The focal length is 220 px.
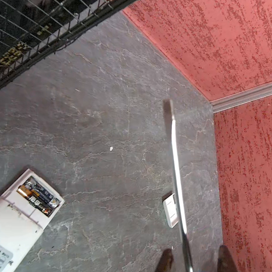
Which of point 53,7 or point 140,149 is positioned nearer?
point 53,7

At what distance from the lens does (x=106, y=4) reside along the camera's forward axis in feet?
0.513

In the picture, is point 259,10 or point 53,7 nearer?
point 53,7

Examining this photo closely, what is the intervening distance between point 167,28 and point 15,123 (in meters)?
0.398

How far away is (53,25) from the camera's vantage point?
199 millimetres

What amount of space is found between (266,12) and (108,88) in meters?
0.394

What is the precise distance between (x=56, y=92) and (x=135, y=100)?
6.32 inches

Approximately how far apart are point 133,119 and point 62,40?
0.847 ft

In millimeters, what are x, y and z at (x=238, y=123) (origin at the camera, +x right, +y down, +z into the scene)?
(383, -45, 752)

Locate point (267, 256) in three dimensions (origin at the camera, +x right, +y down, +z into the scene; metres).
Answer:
(0.390, 0.342, 0.575)

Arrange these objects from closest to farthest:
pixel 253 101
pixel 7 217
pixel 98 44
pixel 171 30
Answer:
pixel 7 217
pixel 98 44
pixel 171 30
pixel 253 101

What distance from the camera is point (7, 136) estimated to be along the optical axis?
0.286m

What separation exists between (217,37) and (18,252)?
0.552m

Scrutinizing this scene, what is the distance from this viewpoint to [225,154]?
0.757 m

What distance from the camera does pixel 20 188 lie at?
0.270 metres

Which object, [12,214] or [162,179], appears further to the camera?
[162,179]

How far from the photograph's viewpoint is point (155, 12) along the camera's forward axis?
19.93 inches

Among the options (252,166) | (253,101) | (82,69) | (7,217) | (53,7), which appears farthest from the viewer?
(253,101)

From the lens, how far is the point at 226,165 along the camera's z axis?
0.743 meters

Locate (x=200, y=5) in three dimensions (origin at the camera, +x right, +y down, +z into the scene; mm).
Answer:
(142, -273, 465)

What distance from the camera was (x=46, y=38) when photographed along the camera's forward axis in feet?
0.688

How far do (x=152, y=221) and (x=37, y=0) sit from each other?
0.349 m

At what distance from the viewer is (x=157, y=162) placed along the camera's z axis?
46.9cm
